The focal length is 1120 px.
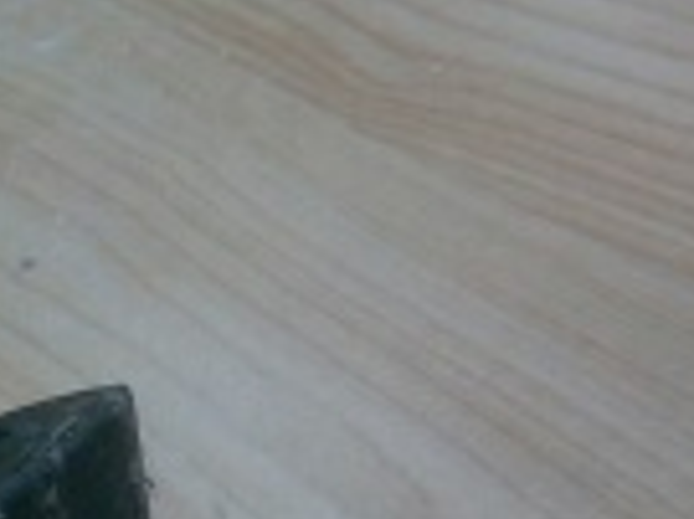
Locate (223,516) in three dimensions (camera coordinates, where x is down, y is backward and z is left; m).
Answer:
(0.030, -0.133, 0.014)

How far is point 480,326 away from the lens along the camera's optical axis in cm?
14.6

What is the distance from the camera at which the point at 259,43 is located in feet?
0.643

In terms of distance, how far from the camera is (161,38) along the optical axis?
0.660ft

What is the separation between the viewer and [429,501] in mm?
129

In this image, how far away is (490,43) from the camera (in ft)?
0.614

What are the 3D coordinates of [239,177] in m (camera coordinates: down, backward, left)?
(-0.012, -0.174, 0.015)

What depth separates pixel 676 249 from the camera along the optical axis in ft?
0.489

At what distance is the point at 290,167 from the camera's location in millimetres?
174

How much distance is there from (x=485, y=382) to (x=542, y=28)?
7.4cm

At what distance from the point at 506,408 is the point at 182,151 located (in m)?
0.070

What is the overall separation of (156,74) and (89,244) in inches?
1.50

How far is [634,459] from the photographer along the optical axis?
127 millimetres

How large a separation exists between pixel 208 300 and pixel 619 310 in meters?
0.055

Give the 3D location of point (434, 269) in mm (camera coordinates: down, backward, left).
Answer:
(1, -154, -12)

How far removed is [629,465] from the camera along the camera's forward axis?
0.127 metres

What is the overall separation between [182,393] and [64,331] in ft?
0.068

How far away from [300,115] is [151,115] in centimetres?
2.3
